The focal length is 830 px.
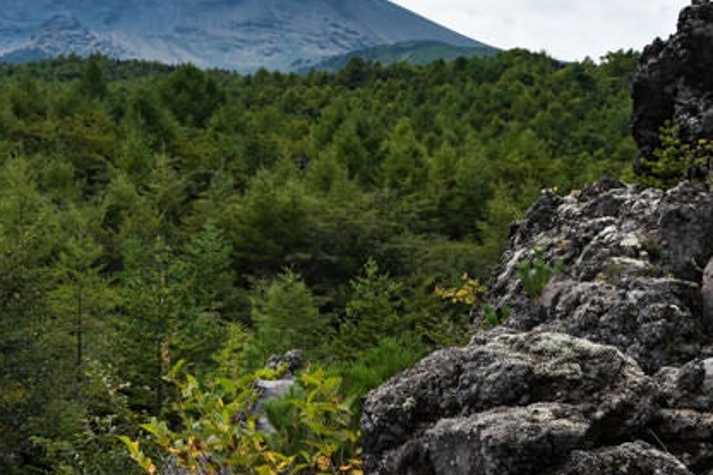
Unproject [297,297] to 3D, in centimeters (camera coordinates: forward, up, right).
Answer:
(2278, -164, -164)

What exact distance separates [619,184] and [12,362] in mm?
10938

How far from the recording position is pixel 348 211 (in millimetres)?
32321

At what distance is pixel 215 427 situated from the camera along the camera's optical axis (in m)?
5.05

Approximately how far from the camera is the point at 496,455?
13.1ft

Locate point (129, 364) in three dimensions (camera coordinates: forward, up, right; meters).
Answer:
(15.17, -2.37, -4.24)

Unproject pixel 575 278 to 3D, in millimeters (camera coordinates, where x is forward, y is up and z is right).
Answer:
(7078, -336, 1755)

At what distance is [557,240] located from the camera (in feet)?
27.0

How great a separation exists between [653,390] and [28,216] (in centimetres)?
2352

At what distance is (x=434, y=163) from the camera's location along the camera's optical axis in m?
40.9

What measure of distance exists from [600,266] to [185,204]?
32.4 metres

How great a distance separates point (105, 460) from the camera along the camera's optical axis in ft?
34.0

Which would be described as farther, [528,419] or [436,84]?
[436,84]

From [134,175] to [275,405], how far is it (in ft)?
111

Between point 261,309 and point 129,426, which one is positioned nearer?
point 129,426

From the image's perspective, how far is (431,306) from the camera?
2268 centimetres

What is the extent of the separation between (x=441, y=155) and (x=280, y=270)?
491 inches

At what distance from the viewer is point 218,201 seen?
34982mm

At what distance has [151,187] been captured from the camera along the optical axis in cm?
3526

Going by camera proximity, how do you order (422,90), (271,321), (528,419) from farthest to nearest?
(422,90), (271,321), (528,419)

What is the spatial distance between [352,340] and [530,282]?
40.5ft

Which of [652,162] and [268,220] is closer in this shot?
[652,162]

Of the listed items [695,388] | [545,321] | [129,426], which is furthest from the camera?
[129,426]
